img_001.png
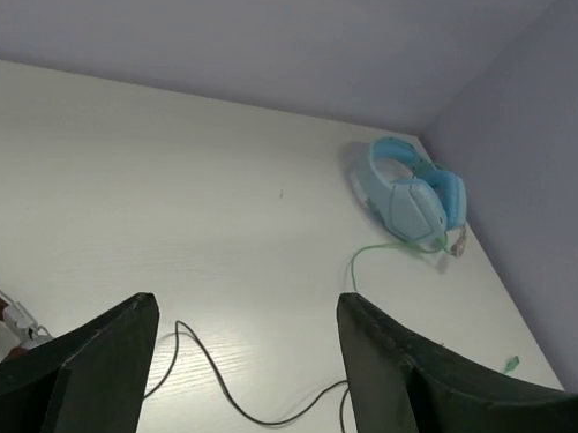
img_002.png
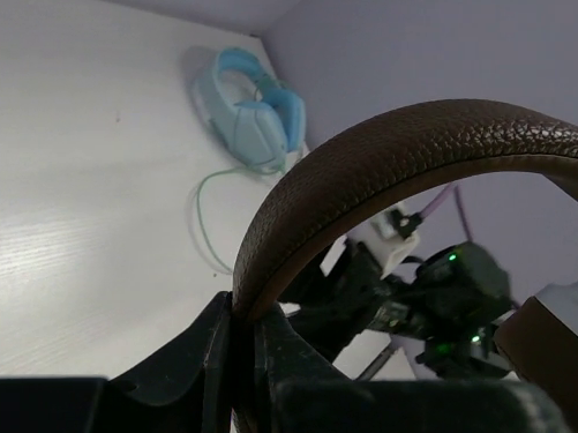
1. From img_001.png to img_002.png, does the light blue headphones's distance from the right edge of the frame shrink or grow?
grow
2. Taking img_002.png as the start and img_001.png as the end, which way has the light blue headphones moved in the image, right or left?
right
